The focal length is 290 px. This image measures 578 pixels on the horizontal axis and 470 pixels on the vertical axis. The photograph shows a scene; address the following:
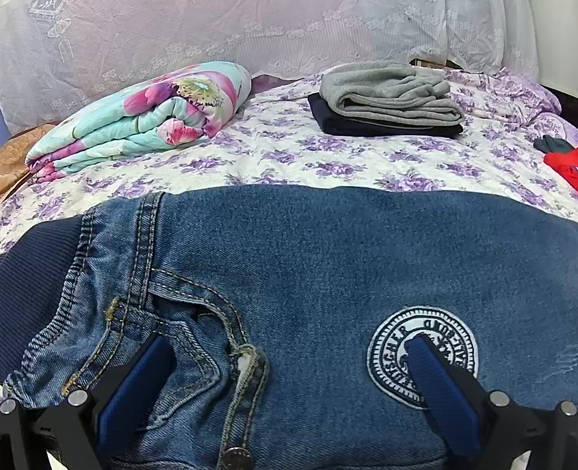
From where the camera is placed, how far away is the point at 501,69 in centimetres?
64.1

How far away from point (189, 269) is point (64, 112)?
97.0 cm

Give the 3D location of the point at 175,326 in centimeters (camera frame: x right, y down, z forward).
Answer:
(-4.7, 3.7, 10.8)

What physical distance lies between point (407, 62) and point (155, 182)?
749 millimetres

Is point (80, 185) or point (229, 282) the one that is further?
point (80, 185)

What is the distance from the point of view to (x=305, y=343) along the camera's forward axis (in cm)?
10.8

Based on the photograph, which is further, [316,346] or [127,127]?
[127,127]

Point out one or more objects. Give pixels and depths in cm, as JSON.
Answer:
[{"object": "flowered bedspread", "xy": [339, 161], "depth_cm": 33.3}, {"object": "jeans", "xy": [301, 269], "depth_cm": 12.7}]

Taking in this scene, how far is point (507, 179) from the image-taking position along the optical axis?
28.6cm

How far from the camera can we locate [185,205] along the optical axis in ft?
0.44

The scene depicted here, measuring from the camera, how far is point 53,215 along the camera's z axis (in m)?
0.27

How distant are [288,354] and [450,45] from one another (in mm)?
931

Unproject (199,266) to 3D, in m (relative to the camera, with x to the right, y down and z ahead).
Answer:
(-0.039, 0.013, 0.122)

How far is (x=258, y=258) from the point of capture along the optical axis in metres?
0.13

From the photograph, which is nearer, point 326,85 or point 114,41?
point 326,85

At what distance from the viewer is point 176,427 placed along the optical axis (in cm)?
7.9

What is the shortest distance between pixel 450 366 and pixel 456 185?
9.65 inches

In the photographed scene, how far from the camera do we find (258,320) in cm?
11.3
